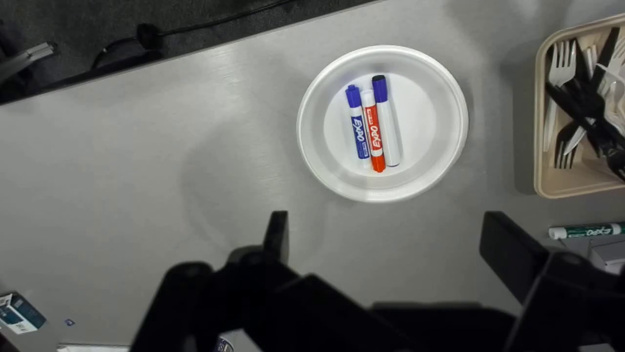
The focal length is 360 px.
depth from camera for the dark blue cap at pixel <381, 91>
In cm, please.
45.6 centimeters
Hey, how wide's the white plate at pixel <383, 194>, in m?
0.224 meters
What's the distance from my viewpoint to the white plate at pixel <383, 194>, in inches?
21.0 inches
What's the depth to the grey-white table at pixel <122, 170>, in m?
0.572 meters
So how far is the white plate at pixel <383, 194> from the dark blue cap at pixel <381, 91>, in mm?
156 millimeters
